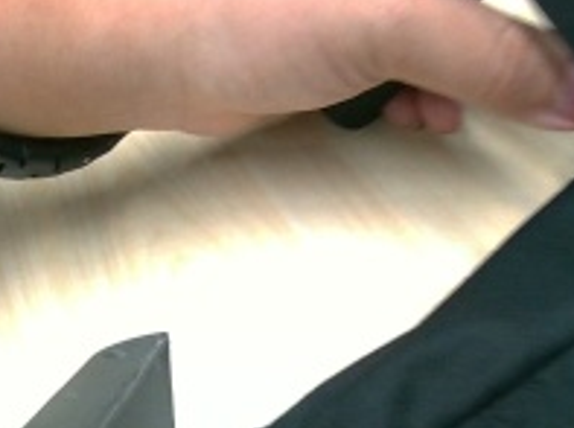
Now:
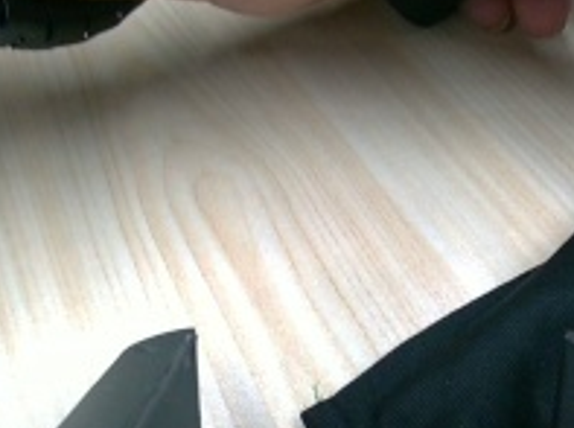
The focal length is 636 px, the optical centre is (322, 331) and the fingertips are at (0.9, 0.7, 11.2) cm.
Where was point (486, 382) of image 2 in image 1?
[373, 408]
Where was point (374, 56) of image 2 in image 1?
[315, 156]
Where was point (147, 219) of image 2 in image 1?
[136, 296]
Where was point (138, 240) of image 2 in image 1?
[128, 311]
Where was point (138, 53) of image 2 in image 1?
[133, 164]
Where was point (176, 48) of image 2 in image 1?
[162, 158]
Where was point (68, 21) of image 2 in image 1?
[71, 156]
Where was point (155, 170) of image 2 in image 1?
[142, 257]
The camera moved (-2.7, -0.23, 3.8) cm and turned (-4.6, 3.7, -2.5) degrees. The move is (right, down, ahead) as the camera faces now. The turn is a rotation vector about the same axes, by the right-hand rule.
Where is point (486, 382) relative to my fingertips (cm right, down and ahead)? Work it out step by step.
Match in image 1: (373, 408)
Lens distortion: small
Corrected for the turn = (373, 408) rotated by (4.6, -3.7, 2.5) degrees = (329, 358)
Parallax in x = 329 - 486 = -157 px
Pixels from centre = 329 - 322 = 7 px
Depth = (focal length × move right - pixels from centre × move ahead) / parallax = (636 × (-2.7) - 7 × 3.8) / (-157) = (-1717.2 - 26.6) / (-157) = -1743.8 / (-157) = 11.1 cm
Right of the camera = (x - centre x) × depth / focal length = (486 - 322) × 11.1 / 636 = 2.9 cm
Down from the camera = (y - centre y) × depth / focal length = (382 - 331) × 11.1 / 636 = 0.9 cm
Offset = (right, down, depth) - fingertips = (2.9, 0.9, 11.1) - (0.9, 0.7, 11.2) = (2.0, 0.2, -0.1) cm
Would the fingertips close on that exact spot? yes
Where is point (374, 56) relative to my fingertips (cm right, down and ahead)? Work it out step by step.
Match in image 1: (315, 156)
Lens distortion: small
Corrected for the turn = (315, 156) rotated by (4.6, -3.7, 2.5) degrees = (282, 98)
Parallax in x = 282 - 374 = -92 px
Pixels from centre = 282 - 322 = -40 px
Depth = (focal length × move right - pixels from centre × move ahead) / parallax = (636 × (-2.7) - (-40) × 3.8) / (-92) = (-1717.2 - (-152)) / (-92) = -1565.2 / (-92) = 17.0 cm
Right of the camera = (x - centre x) × depth / focal length = (374 - 322) × 17.0 / 636 = 1.4 cm
Down from the camera = (y - centre y) × depth / focal length = (56 - 331) × 17.0 / 636 = -7.4 cm
Offset = (right, down, depth) - fingertips = (1.4, -7.4, 17.0) - (0.9, 0.7, 11.2) = (0.5, -8.1, 5.8) cm
Would the fingertips close on that exact spot? no
